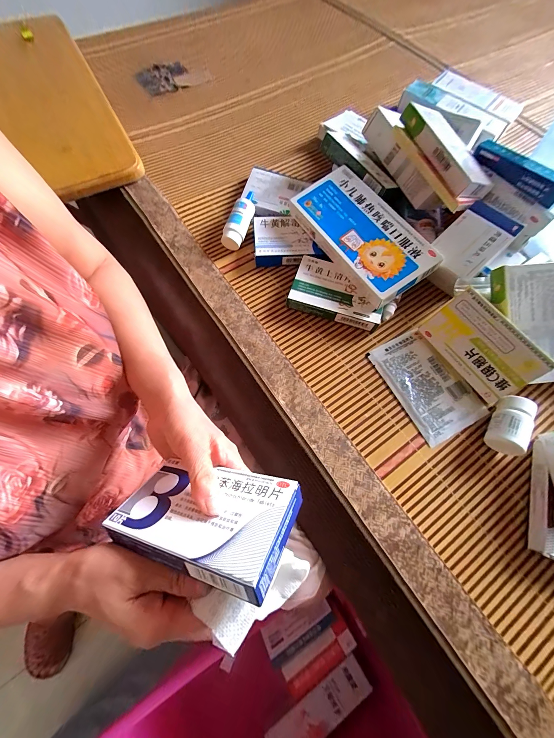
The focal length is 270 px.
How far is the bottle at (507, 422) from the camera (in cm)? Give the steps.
Endpoints: (522, 397), (502, 454)
Real span ≈ 7.1 cm
Apparent span = sqrt((522 - 502)^2 + (454 - 397)^2) = 60 px
Distance from the camera = focal length * real span / apparent span = 270 * 7.1 / 60 = 31.9 cm
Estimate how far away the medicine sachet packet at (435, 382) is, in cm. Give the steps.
Endpoints: (395, 338), (460, 432)
Real span ≈ 14.9 cm
Apparent span = sqrt((460 - 395)^2 + (432 - 338)^2) = 114 px
Distance from the camera = focal length * real span / apparent span = 270 * 14.9 / 114 = 35.3 cm
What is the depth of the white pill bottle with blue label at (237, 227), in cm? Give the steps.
Endpoints: (248, 198), (227, 249)
Real span ≈ 8.3 cm
Apparent span = sqrt((248 - 227)^2 + (249 - 198)^2) = 55 px
Distance from the camera = focal length * real span / apparent span = 270 * 8.3 / 55 = 40.7 cm
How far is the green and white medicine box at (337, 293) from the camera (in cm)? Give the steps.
Endpoints: (291, 286), (382, 314)
Real span ≈ 13.7 cm
Apparent span = sqrt((382 - 291)^2 + (314 - 286)^2) = 95 px
Distance from the camera = focal length * real span / apparent span = 270 * 13.7 / 95 = 38.9 cm
